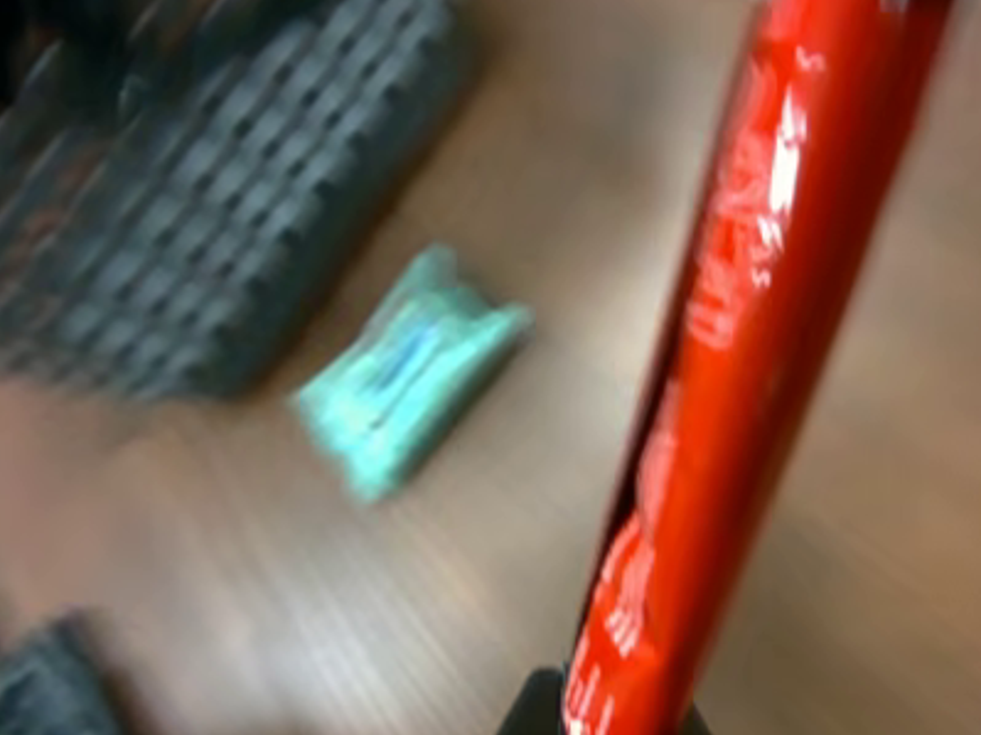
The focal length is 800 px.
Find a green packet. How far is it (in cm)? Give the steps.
Location: (382, 401)
Endpoints: (334, 455), (477, 292)
Apparent size = √((477 − 334)² + (455 − 292)²) = 217 px
Physical size ≈ 12.5 cm
Distance = focal length × physical size / apparent size = 800 × 12.5 / 217 = 46.1 cm
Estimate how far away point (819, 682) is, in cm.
34.3
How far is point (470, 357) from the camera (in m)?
0.44
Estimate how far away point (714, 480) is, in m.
0.06
